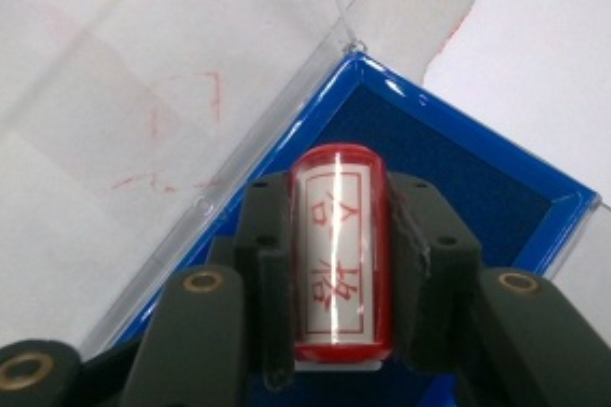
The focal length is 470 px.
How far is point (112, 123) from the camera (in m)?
0.163
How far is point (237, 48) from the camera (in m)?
0.167
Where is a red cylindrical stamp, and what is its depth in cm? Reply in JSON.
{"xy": [338, 203], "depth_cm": 10.3}
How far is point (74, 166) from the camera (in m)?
0.161
